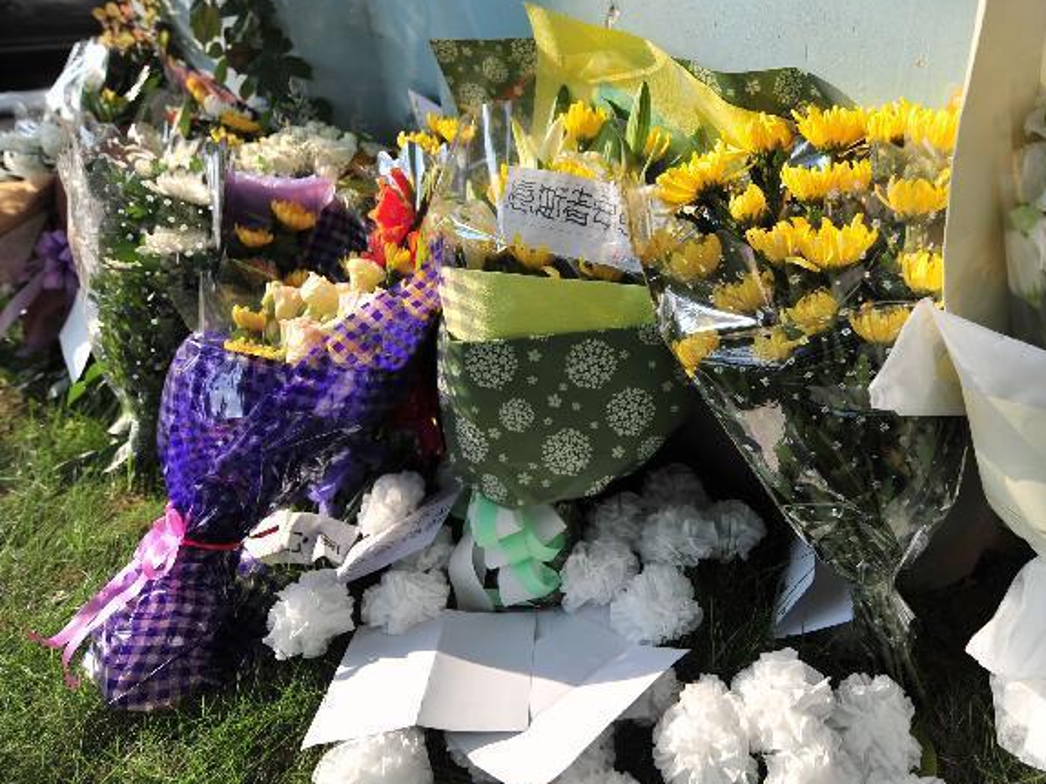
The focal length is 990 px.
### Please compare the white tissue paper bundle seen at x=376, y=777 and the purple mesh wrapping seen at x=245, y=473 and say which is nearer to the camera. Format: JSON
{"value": "white tissue paper bundle"}

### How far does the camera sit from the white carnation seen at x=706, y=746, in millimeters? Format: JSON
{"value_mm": 682}

